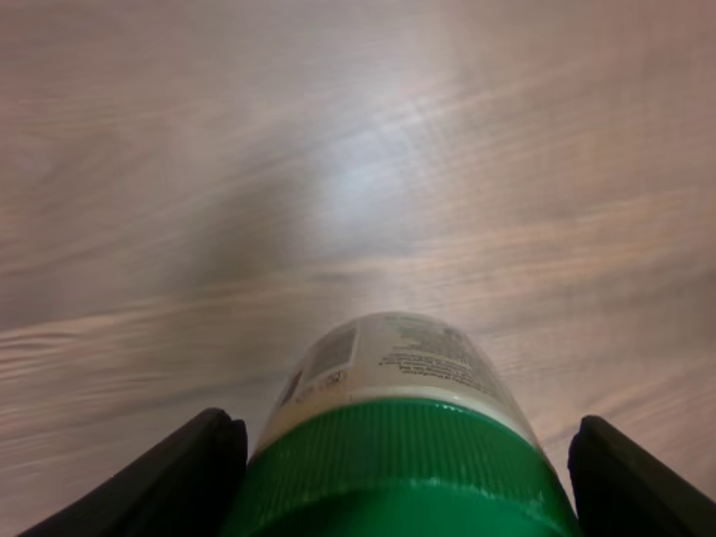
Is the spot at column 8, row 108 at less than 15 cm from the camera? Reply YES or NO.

NO

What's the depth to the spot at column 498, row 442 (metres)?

0.077 m

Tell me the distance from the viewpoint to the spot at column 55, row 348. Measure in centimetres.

35.5 cm

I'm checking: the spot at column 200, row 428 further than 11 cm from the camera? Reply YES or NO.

NO

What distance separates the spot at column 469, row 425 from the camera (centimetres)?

7.7 cm

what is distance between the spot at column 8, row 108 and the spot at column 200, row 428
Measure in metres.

0.349 m

